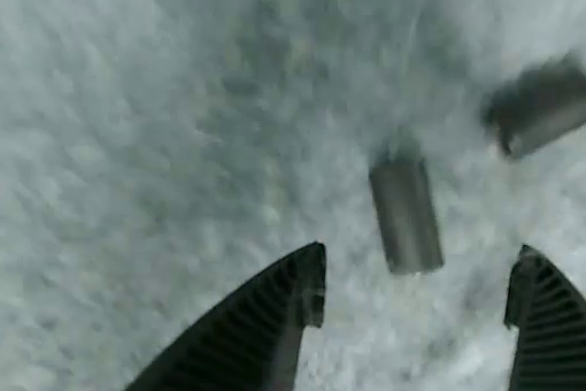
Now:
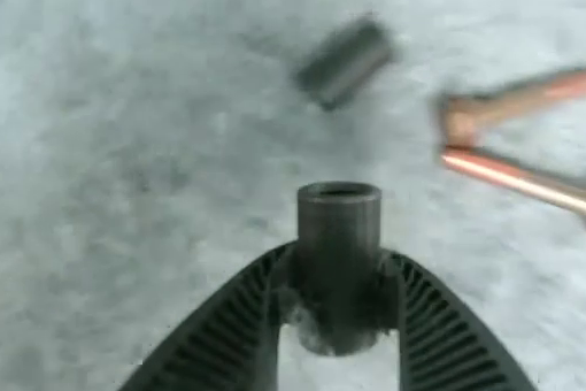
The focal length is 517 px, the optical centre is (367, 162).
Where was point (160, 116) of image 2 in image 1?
[331, 129]
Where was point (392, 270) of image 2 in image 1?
on the gripper
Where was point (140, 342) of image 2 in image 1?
hidden
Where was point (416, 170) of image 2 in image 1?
out of view
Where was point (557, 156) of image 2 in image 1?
out of view
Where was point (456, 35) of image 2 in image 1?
out of view
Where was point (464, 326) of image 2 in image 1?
on the gripper
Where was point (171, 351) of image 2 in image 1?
on the gripper
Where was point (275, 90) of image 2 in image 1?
[456, 123]
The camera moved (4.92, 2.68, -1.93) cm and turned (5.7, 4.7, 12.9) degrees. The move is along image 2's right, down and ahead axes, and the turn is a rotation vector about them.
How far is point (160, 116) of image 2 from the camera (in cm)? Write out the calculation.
In image 1: (331, 129)
Lens distortion: small
With the camera's turn undone = (331, 129) rotated by (-5.7, -4.7, -12.9) degrees = (288, 194)
Shift in x = 288 - 160 = 128 px
Pixels from centre = 288 - 367 = -79 px
Depth = (focal length * move right - pixels from centre * move ahead) / shift = (517 * 4.92 - (-79) * (-1.93)) / 128 = (2543.64 - 152.47) / 128 = 2391.17 / 128 = 18.7 cm
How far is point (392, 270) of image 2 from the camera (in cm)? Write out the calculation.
In image 1: it moves with the camera, so can't triangulate
Depth: about 11.8 cm
